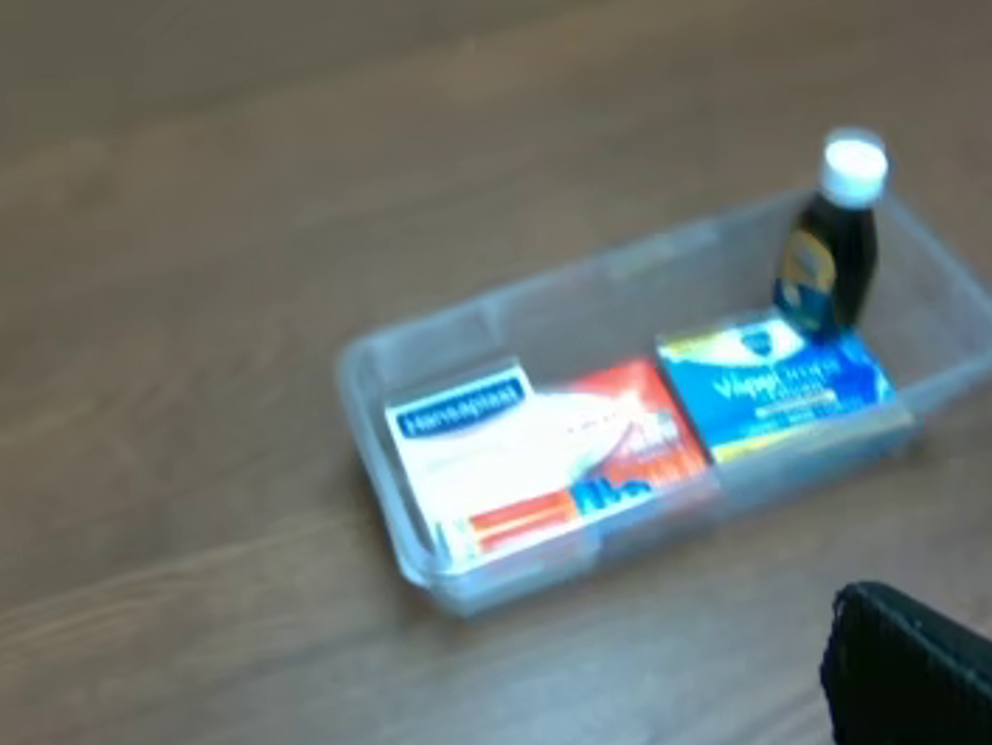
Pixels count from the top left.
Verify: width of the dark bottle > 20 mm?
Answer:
yes
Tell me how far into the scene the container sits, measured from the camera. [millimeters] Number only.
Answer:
524
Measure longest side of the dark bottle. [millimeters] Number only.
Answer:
118
